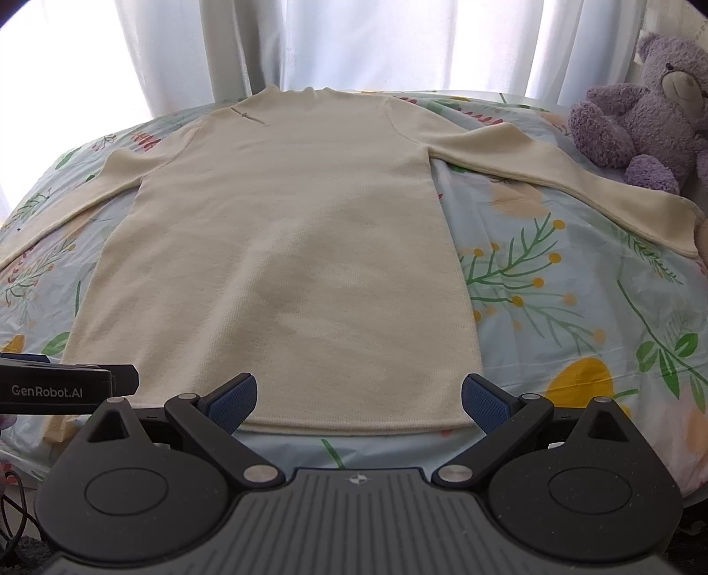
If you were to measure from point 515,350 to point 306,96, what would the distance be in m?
0.52

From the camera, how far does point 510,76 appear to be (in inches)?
20.42

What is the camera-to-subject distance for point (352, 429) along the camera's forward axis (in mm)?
203

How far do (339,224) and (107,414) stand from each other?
0.864 feet

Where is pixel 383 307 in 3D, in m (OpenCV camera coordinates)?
(0.020, 0.006, 0.254)

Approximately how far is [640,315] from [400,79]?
0.61 meters

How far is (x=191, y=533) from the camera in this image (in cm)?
3.8

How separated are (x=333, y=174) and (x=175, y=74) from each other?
48.6 cm

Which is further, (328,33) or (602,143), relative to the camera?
(328,33)

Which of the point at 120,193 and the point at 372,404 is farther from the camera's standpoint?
the point at 120,193

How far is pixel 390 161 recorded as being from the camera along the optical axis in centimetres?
36.8

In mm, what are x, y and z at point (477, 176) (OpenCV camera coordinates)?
(145, -149, 362)

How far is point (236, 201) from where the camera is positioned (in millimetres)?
335

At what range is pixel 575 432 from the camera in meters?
0.06

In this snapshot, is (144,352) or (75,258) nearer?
(144,352)

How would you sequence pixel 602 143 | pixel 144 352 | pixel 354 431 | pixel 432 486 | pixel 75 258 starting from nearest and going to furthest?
pixel 432 486
pixel 354 431
pixel 144 352
pixel 75 258
pixel 602 143

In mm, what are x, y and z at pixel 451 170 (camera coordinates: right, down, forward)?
(115, -159, 372)

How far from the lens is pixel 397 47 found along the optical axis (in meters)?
0.51

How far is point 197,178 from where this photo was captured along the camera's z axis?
0.37m

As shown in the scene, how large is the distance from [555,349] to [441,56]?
1.969 feet

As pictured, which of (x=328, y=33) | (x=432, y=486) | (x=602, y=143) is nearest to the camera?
(x=432, y=486)

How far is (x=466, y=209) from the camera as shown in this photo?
32.2cm

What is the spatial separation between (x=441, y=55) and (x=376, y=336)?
1.980 feet
